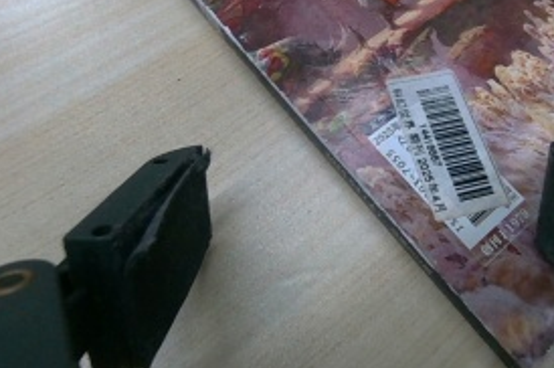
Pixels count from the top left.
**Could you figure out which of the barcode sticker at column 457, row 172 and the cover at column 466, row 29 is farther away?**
the cover

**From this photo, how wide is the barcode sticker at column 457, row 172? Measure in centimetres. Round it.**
about 2 centimetres

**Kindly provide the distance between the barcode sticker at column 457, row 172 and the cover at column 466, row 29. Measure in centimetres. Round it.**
about 5 centimetres

